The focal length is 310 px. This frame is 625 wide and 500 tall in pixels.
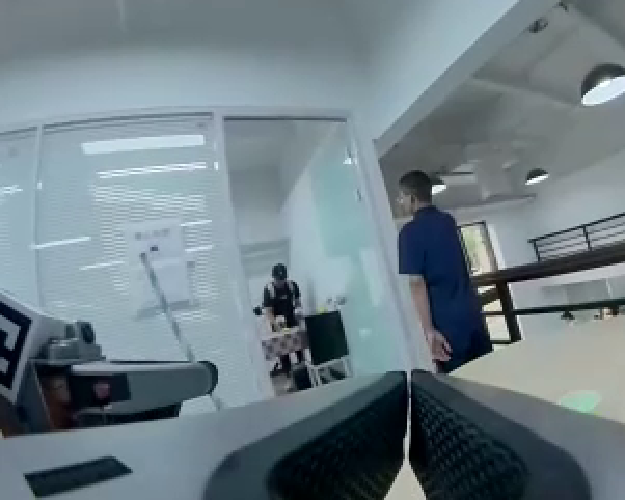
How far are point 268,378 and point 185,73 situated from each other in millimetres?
1960

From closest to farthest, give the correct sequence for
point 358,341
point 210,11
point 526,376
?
point 526,376, point 210,11, point 358,341

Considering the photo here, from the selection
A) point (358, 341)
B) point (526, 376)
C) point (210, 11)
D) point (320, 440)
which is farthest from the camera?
point (358, 341)

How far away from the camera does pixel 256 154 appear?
236.2cm

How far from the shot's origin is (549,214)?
5.995 m

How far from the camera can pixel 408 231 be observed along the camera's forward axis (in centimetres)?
145.8

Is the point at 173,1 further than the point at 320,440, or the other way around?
the point at 173,1

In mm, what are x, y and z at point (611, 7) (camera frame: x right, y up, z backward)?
(3505, 3067, -2002)

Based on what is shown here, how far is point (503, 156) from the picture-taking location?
4614mm

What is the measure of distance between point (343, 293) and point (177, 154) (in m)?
1.668

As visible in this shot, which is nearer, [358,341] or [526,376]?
[526,376]

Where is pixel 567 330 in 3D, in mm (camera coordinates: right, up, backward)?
(881, -326, -868)

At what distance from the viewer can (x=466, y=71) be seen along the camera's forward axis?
1435 millimetres

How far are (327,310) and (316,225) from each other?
0.889 metres

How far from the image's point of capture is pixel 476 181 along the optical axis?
4.479m

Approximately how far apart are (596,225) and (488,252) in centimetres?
257.4

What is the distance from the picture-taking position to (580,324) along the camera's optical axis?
0.859 metres

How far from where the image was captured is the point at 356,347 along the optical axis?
2756mm

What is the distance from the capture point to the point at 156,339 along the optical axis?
5.496 feet

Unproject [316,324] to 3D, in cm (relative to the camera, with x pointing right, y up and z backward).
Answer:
(2.6, -71.6, -306.6)

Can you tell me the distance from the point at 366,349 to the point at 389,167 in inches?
136.18

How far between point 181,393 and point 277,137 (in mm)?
2226

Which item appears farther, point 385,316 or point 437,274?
point 385,316
